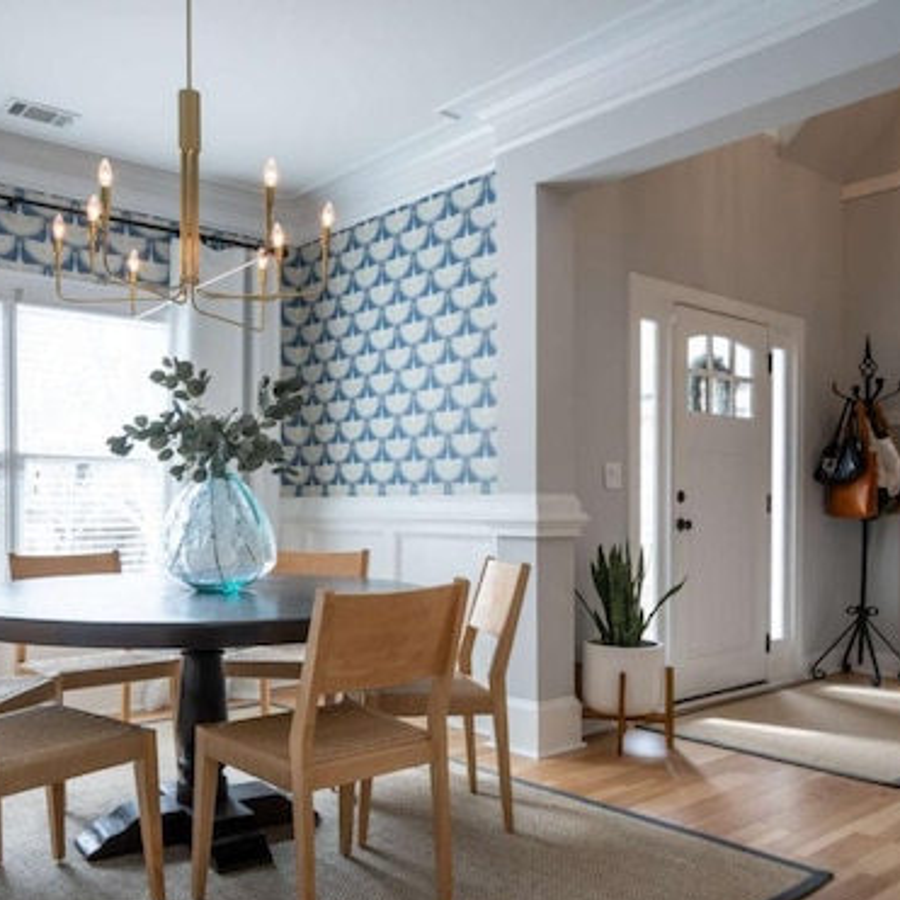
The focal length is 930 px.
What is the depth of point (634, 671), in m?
3.568
